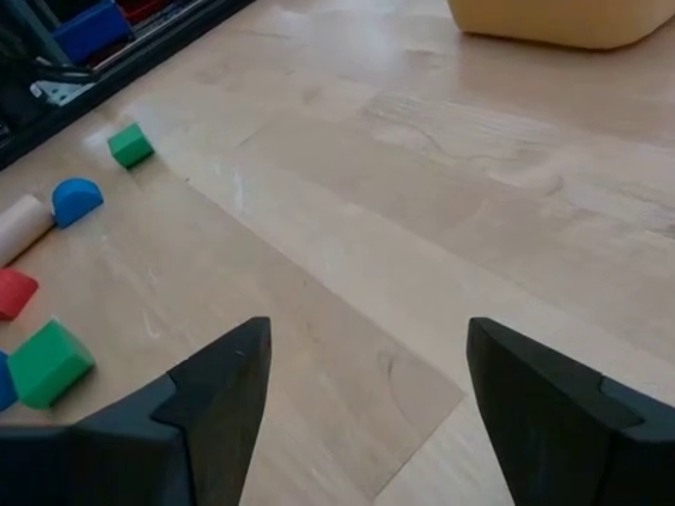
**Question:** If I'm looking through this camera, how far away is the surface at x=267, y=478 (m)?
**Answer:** ~0.160 m.

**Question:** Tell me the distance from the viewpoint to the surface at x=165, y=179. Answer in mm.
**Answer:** ~347 mm.

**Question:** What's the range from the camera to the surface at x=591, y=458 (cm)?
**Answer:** ~6.5 cm.

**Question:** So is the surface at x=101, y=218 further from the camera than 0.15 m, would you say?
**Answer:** Yes.

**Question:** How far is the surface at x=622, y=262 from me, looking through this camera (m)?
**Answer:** ~0.170 m.

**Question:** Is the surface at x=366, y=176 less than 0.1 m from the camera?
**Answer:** No.

